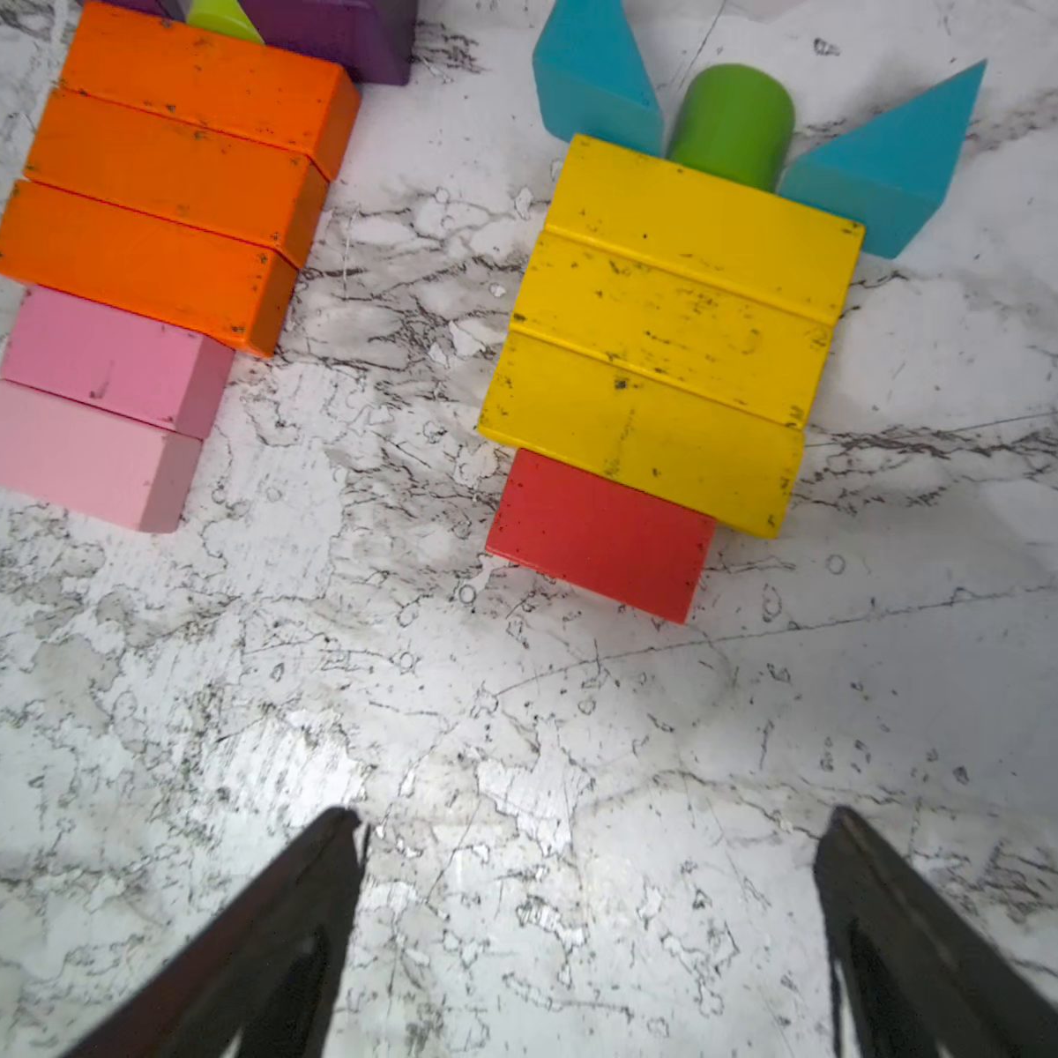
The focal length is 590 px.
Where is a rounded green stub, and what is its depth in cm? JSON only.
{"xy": [733, 130], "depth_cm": 17.9}
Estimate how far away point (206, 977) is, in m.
0.063
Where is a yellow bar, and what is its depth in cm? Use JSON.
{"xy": [668, 443], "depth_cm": 17.2}
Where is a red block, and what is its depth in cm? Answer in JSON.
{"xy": [598, 534], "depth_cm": 17.1}
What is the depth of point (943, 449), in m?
0.182
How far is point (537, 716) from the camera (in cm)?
18.2
